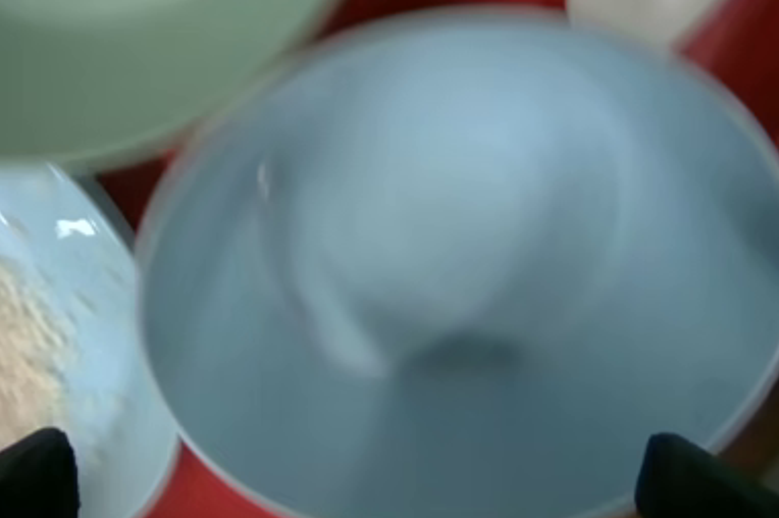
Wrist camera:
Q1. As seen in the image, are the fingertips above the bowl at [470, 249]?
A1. no

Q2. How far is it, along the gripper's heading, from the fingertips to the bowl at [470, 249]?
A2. 7.4 centimetres

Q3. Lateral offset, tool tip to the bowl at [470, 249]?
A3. 2.7 centimetres right

